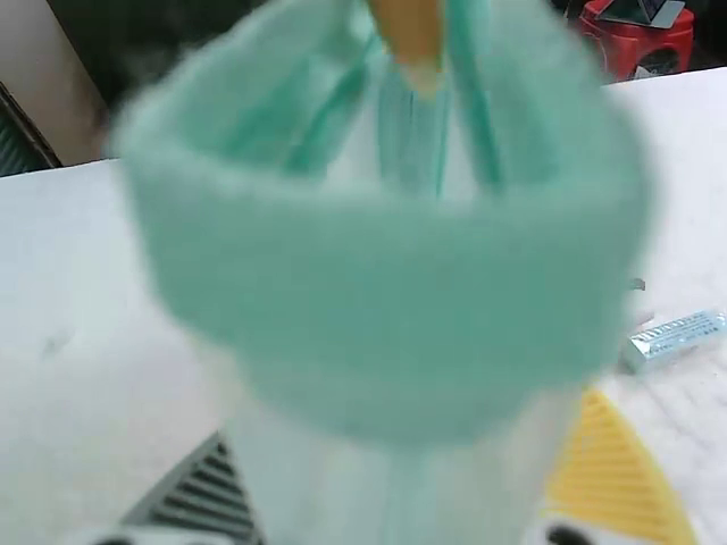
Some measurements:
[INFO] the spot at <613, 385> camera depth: 26 cm
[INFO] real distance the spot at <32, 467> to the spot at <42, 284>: 14 cm
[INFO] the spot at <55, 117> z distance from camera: 94 cm
